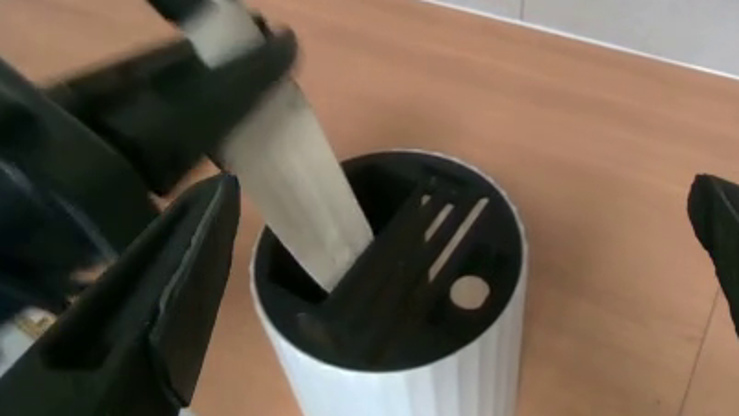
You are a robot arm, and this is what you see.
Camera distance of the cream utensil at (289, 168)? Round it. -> Approximately 28 cm.
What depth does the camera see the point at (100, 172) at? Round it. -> Approximately 19 cm.
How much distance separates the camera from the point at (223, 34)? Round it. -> Approximately 22 cm.
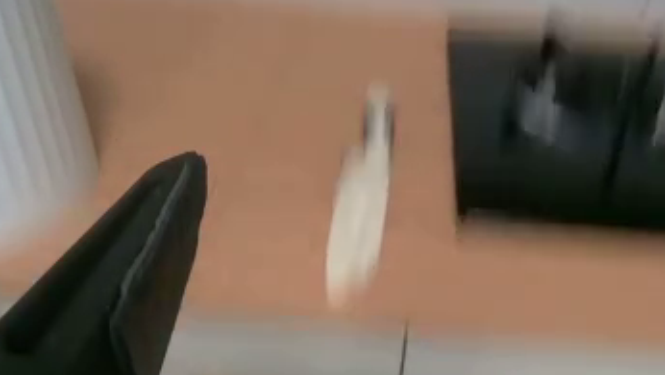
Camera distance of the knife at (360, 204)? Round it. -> Approximately 49 cm.
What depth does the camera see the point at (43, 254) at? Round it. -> Approximately 46 cm.
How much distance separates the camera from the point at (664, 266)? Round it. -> Approximately 46 cm.
